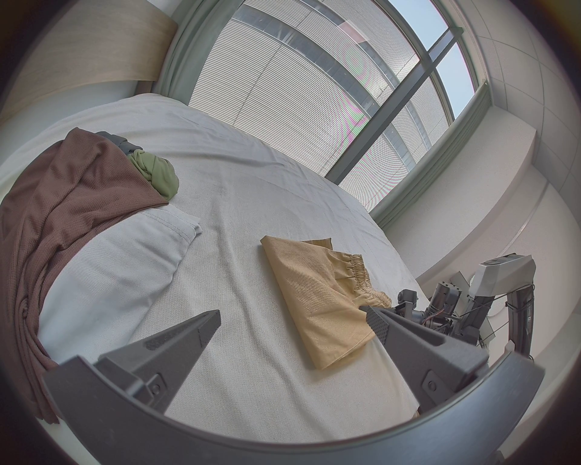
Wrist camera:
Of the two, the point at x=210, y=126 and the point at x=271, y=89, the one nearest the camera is the point at x=210, y=126.
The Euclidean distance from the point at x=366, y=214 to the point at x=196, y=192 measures 1.362 meters.
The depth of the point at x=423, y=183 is 1.461 meters.
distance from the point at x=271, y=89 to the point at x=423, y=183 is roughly 1.859 meters
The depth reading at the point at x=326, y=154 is 1.299 meters.
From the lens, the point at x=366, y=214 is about 1.327 meters away.
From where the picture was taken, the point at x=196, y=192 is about 0.294 meters away.
